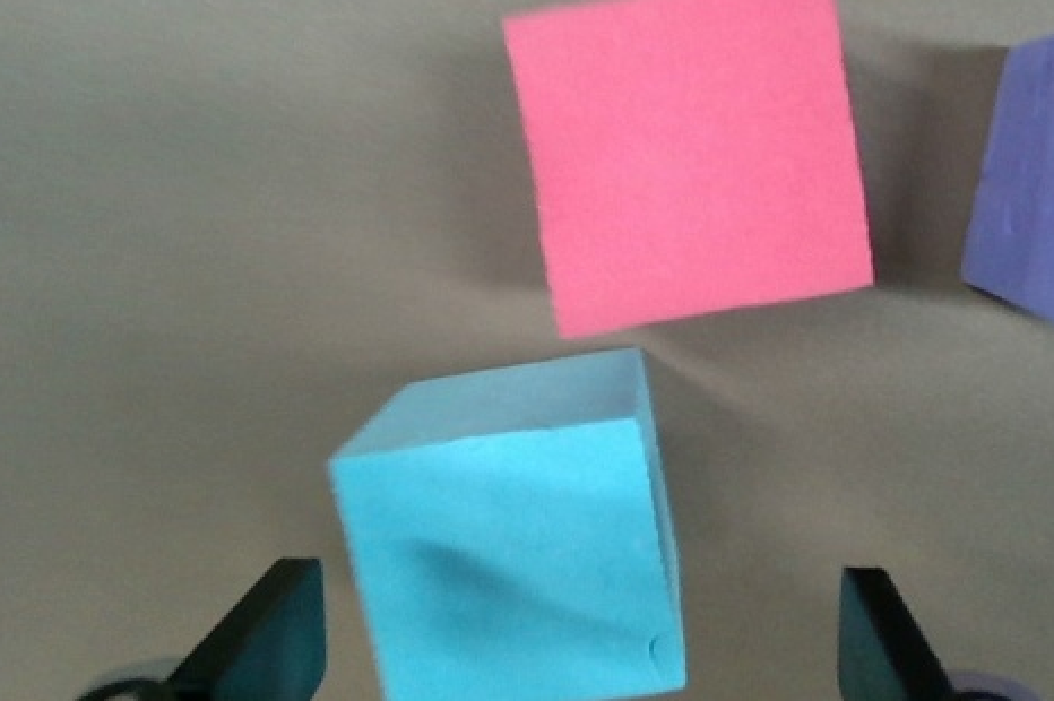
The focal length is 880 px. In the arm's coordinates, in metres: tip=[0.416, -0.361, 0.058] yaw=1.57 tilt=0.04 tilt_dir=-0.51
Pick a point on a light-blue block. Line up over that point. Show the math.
Light-blue block: pixel (516, 541)
Spot straight below the gripper: (585, 592)
Gap right in the image ≈ -0.013 m
Gap up in the image ≈ 0.010 m
Image right, in the arm's axes = (cos(yaw), sin(yaw)) = (cos(1.57), sin(1.57)) = (0.001, 1.000)
Image up, in the arm's axes = (-sin(yaw), cos(yaw)) = (-1.000, 0.001)
Move = gap right * image right + gap up * image up = -0.013 * (0.001, 1.000) + 0.010 * (-1.000, 0.001) = (-0.010, -0.013) m
Target = tip + move = (0.416, -0.361) + (-0.010, -0.013) = (0.406, -0.374) m
Distance to move = sqrt((-0.010)^2 + (-0.013)^2) = 0.016 m
Lined up to begin with (within 0.02 m)? 0.016 < 0.02, so yes
